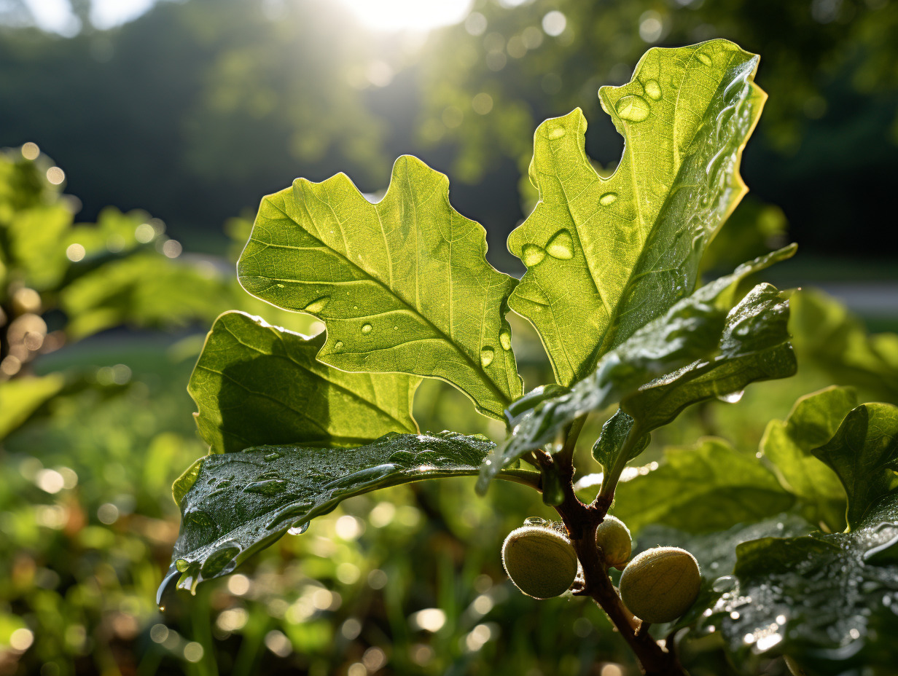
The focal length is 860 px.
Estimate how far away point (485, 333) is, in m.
0.185
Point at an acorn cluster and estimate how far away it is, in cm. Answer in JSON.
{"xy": [638, 579], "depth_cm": 16.7}
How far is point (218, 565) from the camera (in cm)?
15.2
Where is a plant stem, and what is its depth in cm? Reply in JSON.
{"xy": [598, 572], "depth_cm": 17.1}
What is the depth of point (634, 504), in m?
0.227
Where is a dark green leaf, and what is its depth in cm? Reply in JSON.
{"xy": [297, 491], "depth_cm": 16.0}
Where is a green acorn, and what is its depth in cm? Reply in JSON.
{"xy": [660, 583], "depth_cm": 16.6}
